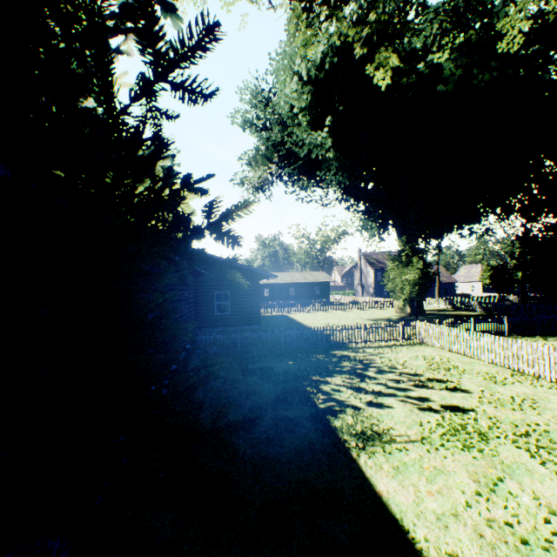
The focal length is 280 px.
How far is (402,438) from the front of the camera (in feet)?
21.9

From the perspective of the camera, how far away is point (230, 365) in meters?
13.6

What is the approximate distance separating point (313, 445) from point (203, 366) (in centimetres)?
388

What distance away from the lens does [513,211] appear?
39.2 metres

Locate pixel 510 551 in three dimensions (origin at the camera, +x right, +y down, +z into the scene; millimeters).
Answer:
(3180, 3741, 3818)

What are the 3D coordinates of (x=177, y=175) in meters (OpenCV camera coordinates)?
(-0.98, -0.99, 2.68)

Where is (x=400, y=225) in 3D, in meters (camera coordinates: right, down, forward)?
(14.43, -6.22, 32.88)

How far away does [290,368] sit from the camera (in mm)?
12719

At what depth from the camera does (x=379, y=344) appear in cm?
1712

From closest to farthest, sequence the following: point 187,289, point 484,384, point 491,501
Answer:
point 491,501, point 484,384, point 187,289

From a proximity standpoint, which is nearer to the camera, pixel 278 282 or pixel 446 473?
pixel 446 473

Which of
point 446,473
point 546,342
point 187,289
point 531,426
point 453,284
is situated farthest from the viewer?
point 453,284

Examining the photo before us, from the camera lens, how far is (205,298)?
19031 millimetres

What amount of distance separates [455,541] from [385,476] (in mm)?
1467

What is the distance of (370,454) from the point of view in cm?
608

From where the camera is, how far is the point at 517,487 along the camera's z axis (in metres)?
4.98

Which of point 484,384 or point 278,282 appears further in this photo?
point 278,282

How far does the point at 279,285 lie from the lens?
53.6 metres

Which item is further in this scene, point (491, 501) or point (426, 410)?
point (426, 410)

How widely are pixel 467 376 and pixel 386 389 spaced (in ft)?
12.2

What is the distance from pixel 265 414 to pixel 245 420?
5.70 m

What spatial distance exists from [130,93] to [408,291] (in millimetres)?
23506

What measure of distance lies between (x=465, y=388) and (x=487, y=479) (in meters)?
5.15
